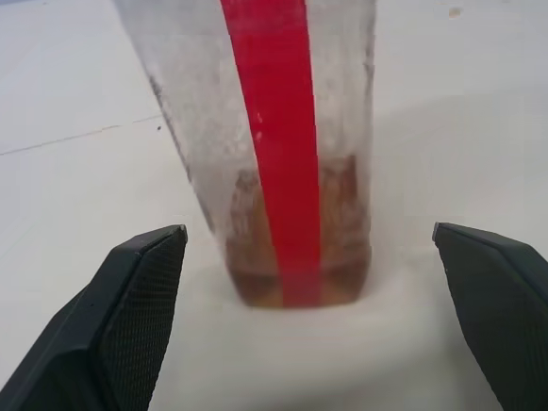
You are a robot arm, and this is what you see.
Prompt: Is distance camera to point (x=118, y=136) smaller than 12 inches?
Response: Yes.

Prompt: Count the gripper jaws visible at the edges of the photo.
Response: Two

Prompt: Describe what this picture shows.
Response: A clear, tapered container with a red stripe down its side and something brown in its lower part stands on a whitish surface between two dark gripper jaws.

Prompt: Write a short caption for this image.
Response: Red-striped clear container between gripper jaws

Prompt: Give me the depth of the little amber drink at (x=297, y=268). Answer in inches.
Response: ~4.2 inches.

